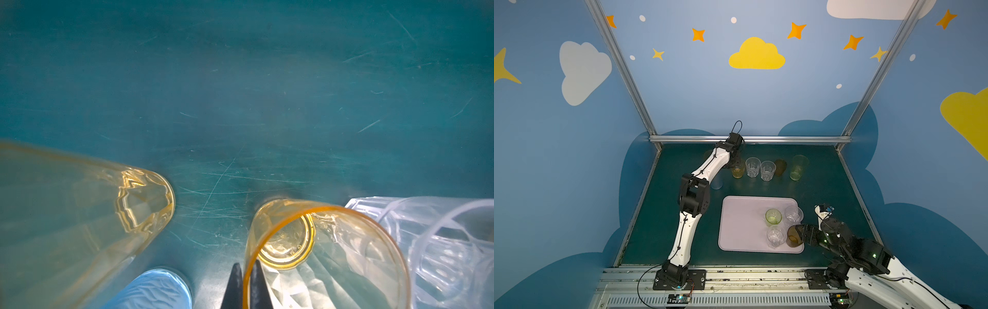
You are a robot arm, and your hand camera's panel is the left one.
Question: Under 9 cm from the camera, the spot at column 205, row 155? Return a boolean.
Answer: False

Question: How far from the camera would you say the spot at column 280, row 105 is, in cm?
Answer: About 17.4 cm.

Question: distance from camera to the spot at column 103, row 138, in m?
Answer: About 0.173 m.

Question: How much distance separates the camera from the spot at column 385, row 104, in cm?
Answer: About 17.4 cm.

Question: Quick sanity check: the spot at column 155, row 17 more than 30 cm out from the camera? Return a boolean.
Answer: False

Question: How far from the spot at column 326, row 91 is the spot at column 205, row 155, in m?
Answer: About 0.137 m.

